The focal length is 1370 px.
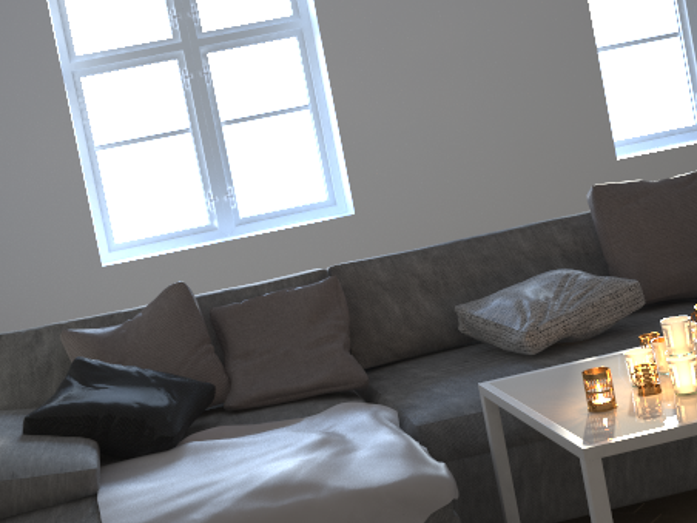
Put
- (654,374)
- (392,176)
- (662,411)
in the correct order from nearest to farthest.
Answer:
(662,411) < (654,374) < (392,176)

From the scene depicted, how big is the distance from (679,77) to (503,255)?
3112mm

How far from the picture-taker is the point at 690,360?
278 cm

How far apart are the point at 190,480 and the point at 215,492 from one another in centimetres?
14

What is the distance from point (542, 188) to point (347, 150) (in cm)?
96

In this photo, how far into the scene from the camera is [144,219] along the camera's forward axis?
6.51 metres

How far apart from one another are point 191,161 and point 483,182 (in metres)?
1.40

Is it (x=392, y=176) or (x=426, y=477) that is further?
(x=392, y=176)

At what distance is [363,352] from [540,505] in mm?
880

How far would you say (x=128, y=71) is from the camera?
6.44 meters

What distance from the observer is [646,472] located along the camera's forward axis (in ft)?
11.3

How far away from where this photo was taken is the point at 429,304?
13.5 ft

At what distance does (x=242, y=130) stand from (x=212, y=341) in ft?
8.82

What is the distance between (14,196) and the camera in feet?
20.2

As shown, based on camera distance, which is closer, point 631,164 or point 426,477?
point 426,477

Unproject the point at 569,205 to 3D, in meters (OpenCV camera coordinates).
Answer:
(1.06, -0.27, 6.62)

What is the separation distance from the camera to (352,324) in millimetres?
4125

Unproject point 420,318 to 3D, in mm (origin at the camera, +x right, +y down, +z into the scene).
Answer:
(213, 169, 4112)

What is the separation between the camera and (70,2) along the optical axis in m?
6.36

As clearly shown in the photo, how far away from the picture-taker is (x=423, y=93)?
6446 mm

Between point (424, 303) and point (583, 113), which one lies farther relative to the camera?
point (583, 113)

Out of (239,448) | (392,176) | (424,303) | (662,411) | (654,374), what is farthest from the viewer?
(392,176)

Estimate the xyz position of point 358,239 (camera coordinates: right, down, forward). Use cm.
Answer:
(5, -10, 645)
